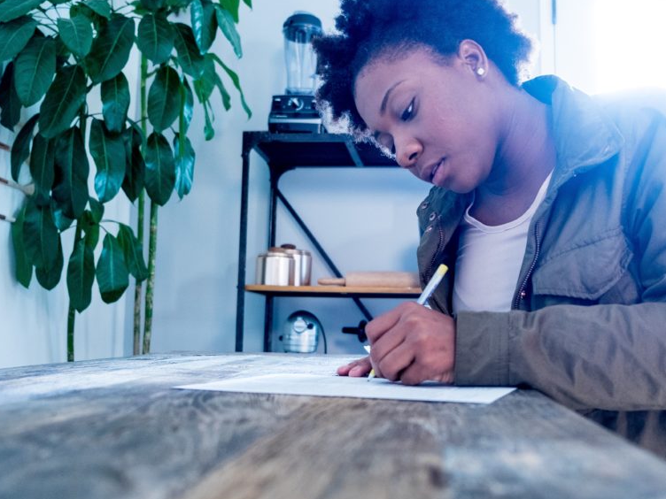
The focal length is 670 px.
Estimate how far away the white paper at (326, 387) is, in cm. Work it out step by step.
Opposite edges: (212, 381), (507, 394)
True size ~ 27.8 cm
Size in the image = sqrt((507 - 212)**2 + (394 - 381)**2) = 295 px
Depth = focal length * true size / size in the image = 670 * 27.8 / 295 = 63.1 cm
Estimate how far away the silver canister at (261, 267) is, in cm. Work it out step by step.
Opposite edges: (261, 254), (259, 285)
True size ~ 11.3 cm
Size in the image = sqrt((261 - 259)**2 + (285 - 254)**2) = 31 px
Depth = focal length * true size / size in the image = 670 * 11.3 / 31 = 244.2 cm
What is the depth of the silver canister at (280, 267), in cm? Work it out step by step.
Opposite edges: (278, 252), (278, 286)
True size ~ 12.3 cm
Size in the image = 286 - 252 = 34 px
Depth = focal length * true size / size in the image = 670 * 12.3 / 34 = 242.4 cm
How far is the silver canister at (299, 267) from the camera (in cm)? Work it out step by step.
Opposite edges: (291, 244), (305, 286)
True size ~ 16.4 cm
Size in the image = sqrt((305 - 291)**2 + (286 - 244)**2) = 44 px
Depth = focal length * true size / size in the image = 670 * 16.4 / 44 = 249.7 cm
